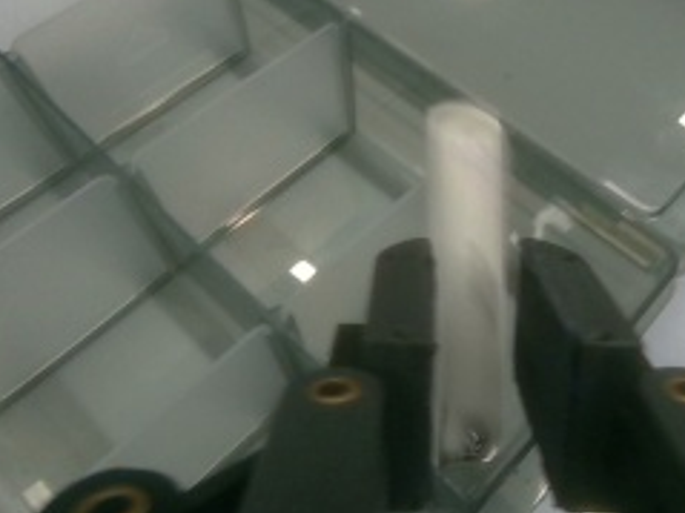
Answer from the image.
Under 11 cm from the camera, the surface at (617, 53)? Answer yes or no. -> no
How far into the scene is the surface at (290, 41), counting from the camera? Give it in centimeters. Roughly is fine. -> roughly 20 cm
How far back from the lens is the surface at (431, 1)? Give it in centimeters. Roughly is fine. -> roughly 21 cm
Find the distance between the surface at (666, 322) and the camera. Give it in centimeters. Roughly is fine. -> roughly 15 cm
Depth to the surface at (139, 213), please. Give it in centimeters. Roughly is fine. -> roughly 15 cm
